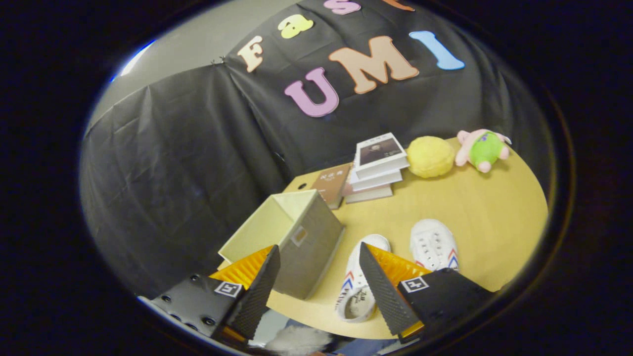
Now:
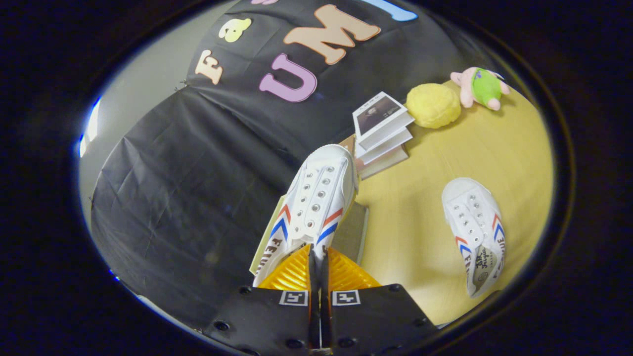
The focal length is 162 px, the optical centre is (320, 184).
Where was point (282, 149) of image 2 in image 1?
[279, 155]
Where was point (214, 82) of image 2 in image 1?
[249, 69]
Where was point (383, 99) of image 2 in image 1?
[389, 140]
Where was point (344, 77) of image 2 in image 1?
[363, 108]
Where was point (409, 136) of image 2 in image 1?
[399, 178]
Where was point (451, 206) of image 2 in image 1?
[417, 238]
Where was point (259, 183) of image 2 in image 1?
[248, 178]
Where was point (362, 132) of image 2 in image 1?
[361, 163]
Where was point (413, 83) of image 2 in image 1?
[422, 132]
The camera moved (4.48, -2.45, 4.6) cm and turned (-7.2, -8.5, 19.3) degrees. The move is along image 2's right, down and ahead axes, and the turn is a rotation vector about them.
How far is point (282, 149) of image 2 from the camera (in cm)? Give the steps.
Same point in image 1: (279, 155)
Lens distortion: too large to triangulate
Depth ≈ 116.5 cm
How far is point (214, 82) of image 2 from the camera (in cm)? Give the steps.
Same point in image 1: (249, 69)
Lens distortion: too large to triangulate
Depth ≈ 78.2 cm
